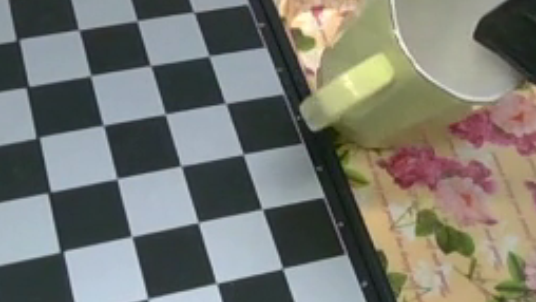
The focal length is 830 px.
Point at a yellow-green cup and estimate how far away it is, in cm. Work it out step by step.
Pixel: (408, 68)
Opposite edges: (358, 12), (486, 102)
Size in pixels = √((486 - 358)² + (102 - 12)²) = 156 px
Actual size ≈ 8.0 cm
Depth = focal length · actual size / size in pixels = 830 · 8.0 / 156 = 42.6 cm
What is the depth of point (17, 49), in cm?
48.0
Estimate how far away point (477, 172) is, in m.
0.483
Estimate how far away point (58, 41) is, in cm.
48.5
